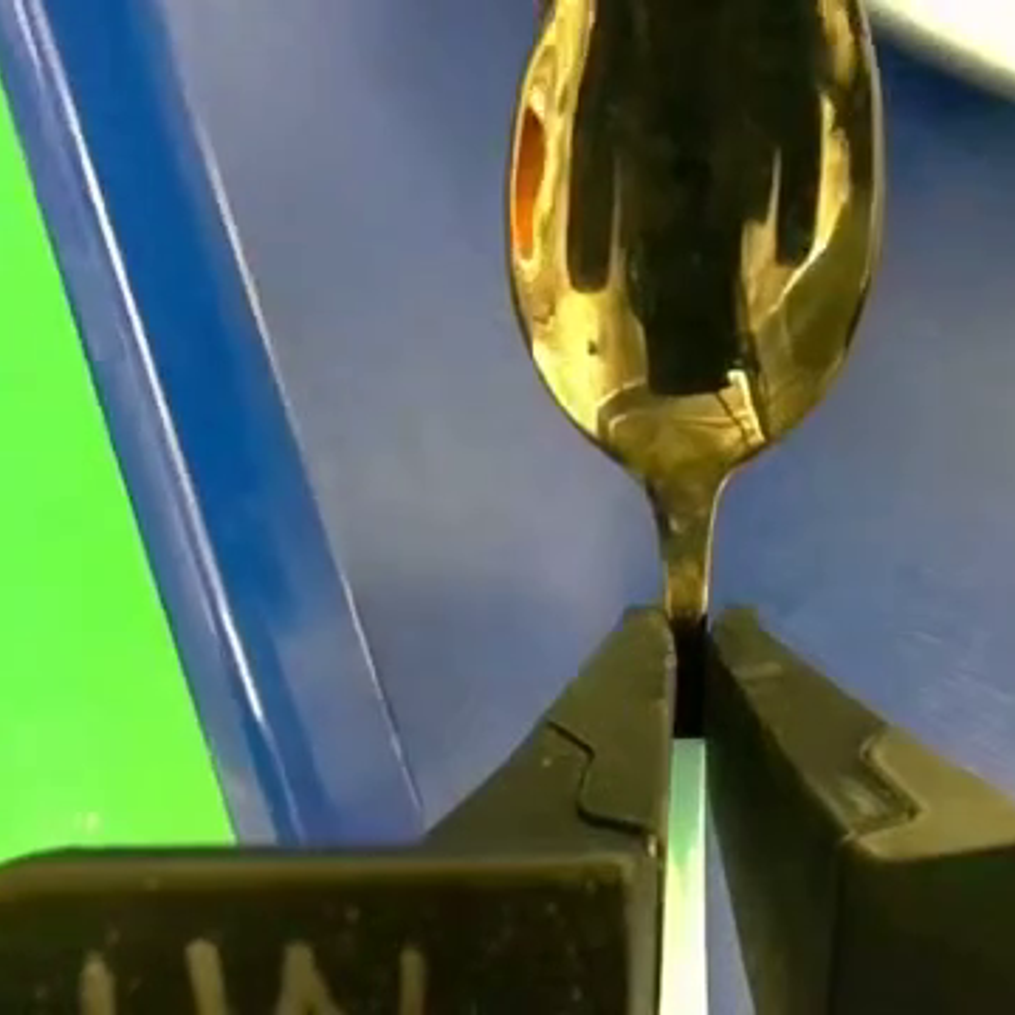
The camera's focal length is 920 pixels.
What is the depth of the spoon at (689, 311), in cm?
10.2
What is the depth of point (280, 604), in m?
0.154
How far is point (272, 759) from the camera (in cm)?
14.3
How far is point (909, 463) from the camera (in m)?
0.152
